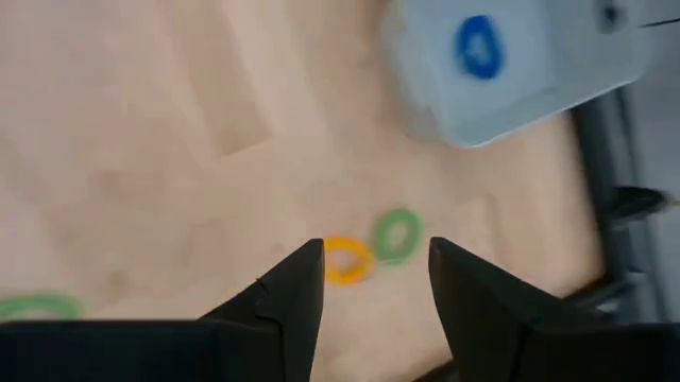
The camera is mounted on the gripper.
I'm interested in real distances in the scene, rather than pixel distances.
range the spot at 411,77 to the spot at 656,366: 25.9 cm
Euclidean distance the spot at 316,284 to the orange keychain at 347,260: 23.7 cm
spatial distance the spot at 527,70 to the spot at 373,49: 16.1 cm
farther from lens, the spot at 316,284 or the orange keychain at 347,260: the orange keychain at 347,260
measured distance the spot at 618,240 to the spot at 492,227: 15.0 cm
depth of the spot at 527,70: 34.1 cm
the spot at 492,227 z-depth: 35.5 cm
